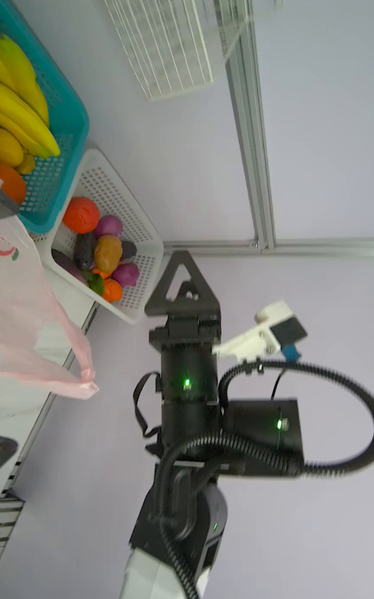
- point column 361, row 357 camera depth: 58 centimeters
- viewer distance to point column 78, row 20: 49 centimeters
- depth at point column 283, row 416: 25 centimeters
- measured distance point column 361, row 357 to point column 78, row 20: 72 centimeters
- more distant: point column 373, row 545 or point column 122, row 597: Point column 373, row 545
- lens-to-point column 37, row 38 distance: 52 centimeters
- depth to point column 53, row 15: 49 centimeters
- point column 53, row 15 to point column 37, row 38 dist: 5 centimeters
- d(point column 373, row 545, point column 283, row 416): 37 centimeters
